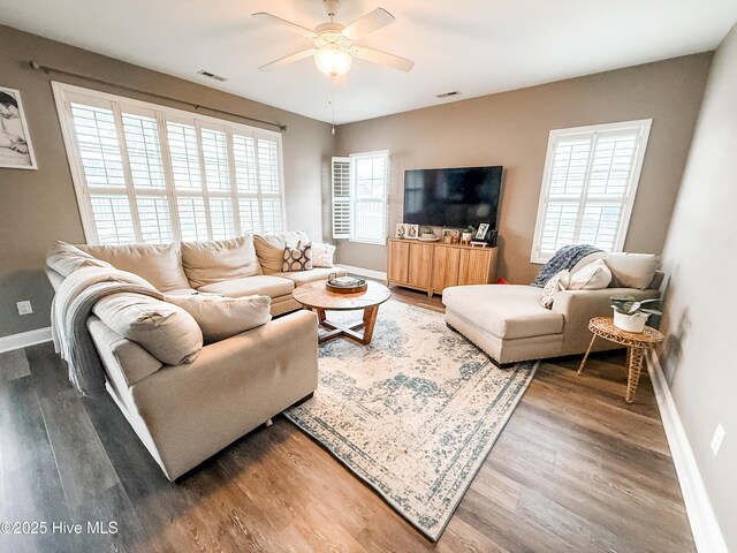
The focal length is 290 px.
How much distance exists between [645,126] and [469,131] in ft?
5.75

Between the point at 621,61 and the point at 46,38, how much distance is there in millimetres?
5091

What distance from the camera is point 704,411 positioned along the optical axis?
1.42 m

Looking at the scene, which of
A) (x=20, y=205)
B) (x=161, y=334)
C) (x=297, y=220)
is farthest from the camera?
(x=297, y=220)

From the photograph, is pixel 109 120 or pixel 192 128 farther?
pixel 192 128

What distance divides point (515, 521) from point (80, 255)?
10.8 feet

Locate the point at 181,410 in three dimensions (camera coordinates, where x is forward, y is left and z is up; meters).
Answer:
(1.27, 0.82, -0.59)

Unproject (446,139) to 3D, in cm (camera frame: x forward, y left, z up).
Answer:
(402, -109, 191)

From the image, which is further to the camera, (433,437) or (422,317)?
(422,317)

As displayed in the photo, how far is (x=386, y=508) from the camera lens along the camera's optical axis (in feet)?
4.13

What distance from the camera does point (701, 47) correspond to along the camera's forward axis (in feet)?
7.84

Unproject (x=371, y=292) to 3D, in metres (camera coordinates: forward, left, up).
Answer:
(2.71, -0.03, -0.15)

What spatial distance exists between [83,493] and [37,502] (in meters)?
0.17

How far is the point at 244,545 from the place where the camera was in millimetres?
1115

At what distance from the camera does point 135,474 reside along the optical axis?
4.59 feet

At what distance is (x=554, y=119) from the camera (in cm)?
322

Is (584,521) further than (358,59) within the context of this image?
No

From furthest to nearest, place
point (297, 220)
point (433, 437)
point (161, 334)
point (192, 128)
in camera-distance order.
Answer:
point (297, 220) → point (192, 128) → point (433, 437) → point (161, 334)

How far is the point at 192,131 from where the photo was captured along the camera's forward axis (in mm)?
3408

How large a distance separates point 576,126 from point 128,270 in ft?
15.5

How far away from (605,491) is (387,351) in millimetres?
1573

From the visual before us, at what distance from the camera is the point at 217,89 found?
351 cm

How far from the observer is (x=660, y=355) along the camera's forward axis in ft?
7.29
